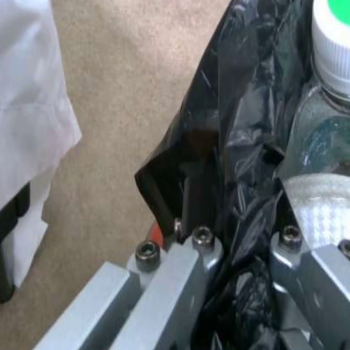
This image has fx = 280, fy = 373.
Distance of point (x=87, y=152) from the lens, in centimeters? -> It's about 57.9 centimeters away.
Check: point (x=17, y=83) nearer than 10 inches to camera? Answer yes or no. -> yes
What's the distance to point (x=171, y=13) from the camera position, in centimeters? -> 87.2 centimeters, roughly.
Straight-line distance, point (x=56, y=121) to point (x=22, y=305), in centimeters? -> Estimated: 29.9 centimeters.
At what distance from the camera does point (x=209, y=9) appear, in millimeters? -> 968 millimeters or so.
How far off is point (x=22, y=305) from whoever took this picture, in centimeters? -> Estimated at 44.1 centimeters.
